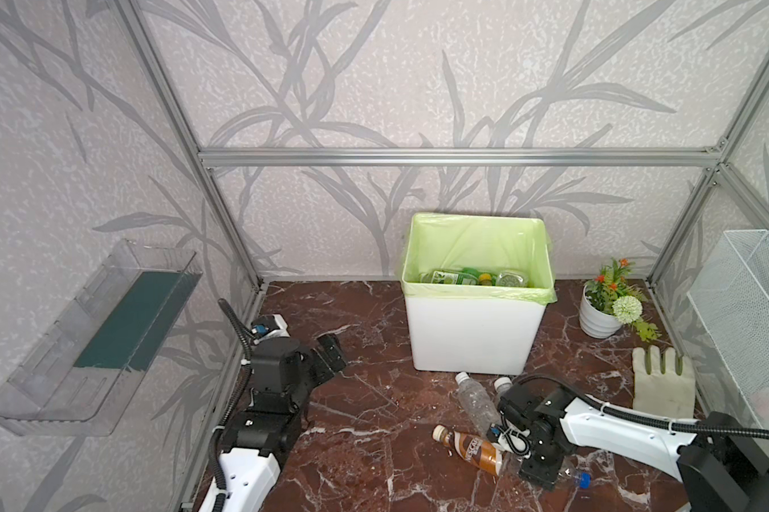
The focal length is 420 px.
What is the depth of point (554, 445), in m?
0.69
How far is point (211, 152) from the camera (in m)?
0.96
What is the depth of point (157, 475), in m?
0.85
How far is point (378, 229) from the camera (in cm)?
115.1
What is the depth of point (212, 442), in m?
0.54
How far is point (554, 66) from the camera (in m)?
0.85
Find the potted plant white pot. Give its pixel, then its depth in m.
(610, 302), 1.004 m
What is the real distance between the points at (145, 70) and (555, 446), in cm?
103.1
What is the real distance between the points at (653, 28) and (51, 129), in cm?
104.1
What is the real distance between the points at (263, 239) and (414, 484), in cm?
77.6
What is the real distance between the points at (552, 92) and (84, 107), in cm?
85.3
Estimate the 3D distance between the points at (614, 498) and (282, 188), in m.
1.04
